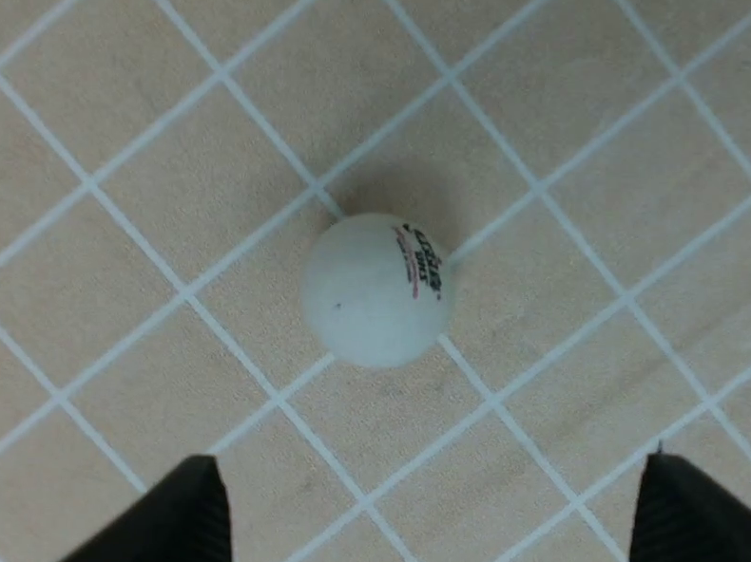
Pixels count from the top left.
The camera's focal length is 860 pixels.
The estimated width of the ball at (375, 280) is 0.038 metres.
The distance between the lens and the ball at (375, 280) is 0.204 metres.
